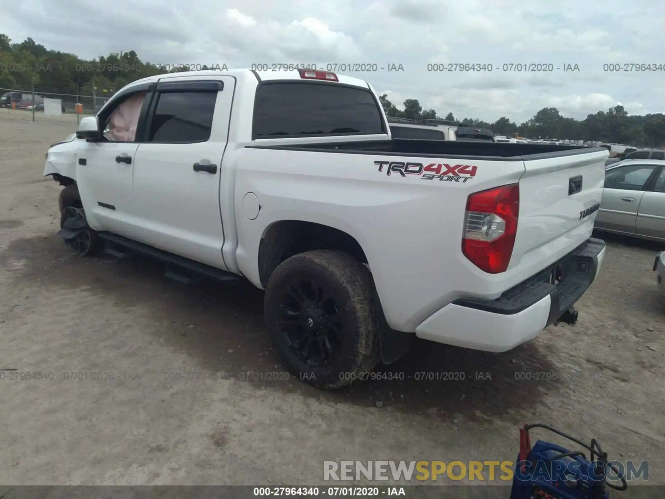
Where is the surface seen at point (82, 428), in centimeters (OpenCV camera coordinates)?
(-139, 100, 275)

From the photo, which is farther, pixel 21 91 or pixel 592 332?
pixel 21 91

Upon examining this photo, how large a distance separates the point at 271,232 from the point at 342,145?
1.30 meters

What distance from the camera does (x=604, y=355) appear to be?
3.87 m

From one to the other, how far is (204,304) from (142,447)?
2.01 meters

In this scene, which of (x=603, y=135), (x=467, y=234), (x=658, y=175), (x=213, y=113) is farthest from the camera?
(x=603, y=135)

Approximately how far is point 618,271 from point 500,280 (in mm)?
4756

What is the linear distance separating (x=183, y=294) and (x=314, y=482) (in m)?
2.82

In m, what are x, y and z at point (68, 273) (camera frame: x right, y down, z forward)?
(-2.78, 0.26, 5.20)

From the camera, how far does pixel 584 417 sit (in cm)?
303

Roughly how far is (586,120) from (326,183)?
2280 centimetres

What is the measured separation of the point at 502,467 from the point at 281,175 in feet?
6.89

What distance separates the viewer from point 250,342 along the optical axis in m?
3.85

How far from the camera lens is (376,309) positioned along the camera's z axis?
2.90m

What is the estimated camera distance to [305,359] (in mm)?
3230

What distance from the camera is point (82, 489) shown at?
7.68 feet

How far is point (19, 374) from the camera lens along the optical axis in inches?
128

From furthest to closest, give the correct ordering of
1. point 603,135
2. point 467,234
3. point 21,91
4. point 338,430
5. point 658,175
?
1. point 21,91
2. point 603,135
3. point 658,175
4. point 338,430
5. point 467,234

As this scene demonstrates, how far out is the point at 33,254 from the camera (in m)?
5.76

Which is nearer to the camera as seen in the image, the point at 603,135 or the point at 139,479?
the point at 139,479

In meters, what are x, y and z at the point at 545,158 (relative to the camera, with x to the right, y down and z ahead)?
(1.13, -0.48, 2.61)

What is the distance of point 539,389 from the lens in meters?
3.35
